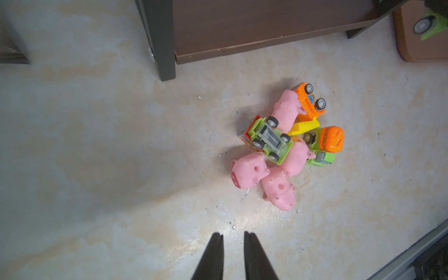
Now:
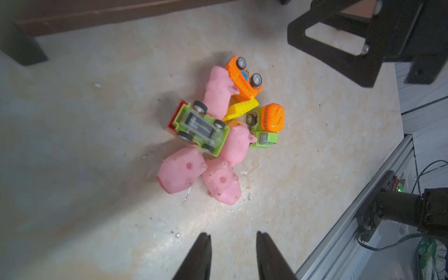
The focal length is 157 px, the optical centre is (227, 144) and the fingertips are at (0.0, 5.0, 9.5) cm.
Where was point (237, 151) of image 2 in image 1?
[296, 164]
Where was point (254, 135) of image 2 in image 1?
[313, 152]
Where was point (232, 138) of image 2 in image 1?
[293, 152]
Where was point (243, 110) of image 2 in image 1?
[306, 128]
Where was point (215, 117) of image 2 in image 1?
[282, 131]
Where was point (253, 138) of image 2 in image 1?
[311, 155]
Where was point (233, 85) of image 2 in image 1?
[301, 107]
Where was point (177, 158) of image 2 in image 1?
[249, 160]
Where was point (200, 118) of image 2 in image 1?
[271, 130]
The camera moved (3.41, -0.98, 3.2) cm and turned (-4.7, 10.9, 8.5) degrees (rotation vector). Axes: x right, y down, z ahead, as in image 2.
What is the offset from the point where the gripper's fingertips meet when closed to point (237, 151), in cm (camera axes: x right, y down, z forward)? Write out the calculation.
In image 1: (296, 164)
Lens distortion: small
With the camera's turn undone = (296, 164) rotated by (4.7, -10.9, -8.5) degrees = (264, 143)
Shift in x = 264 − 237 = 27 px
Pixels from centre = 264 − 227 = 37 px
Depth = (focal length × move right − pixels from centre × move ahead) ÷ shift = (157 × 3.41 − 37 × 3.2) ÷ 27 = (535.37 − 118.4) ÷ 27 = 416.97 ÷ 27 = 15.4 cm
Right of the camera = (x − centre x) × depth ÷ focal length = (237 − 227) × 15.4 ÷ 157 = 1.0 cm
Down from the camera = (y − centre y) × depth ÷ focal length = (151 − 144) × 15.4 ÷ 157 = 0.7 cm
Offset = (right, down, depth) − fingertips = (1.0, 0.7, 15.4) − (0.0, 5.0, 9.5) = (1.0, -4.3, 5.9) cm
Would closing now pinch that exact spot? no
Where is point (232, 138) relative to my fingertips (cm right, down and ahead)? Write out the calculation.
In image 1: (293, 152)
Lens distortion: small
With the camera's turn undone = (293, 152) rotated by (4.7, -10.9, -8.5) degrees = (260, 132)
Shift in x = 260 − 232 = 28 px
Pixels from centre = 260 − 227 = 33 px
Depth = (focal length × move right − pixels from centre × move ahead) ÷ shift = (157 × 3.41 − 33 × 3.2) ÷ 28 = (535.37 − 105.6) ÷ 28 = 429.77 ÷ 28 = 15.3 cm
Right of the camera = (x − centre x) × depth ÷ focal length = (232 − 227) × 15.3 ÷ 157 = 0.5 cm
Down from the camera = (y − centre y) × depth ÷ focal length = (138 − 144) × 15.3 ÷ 157 = -0.6 cm
Offset = (right, down, depth) − fingertips = (0.5, -0.6, 15.3) − (0.0, 5.0, 9.5) = (0.5, -5.6, 5.8) cm
Would closing now pinch that exact spot? no
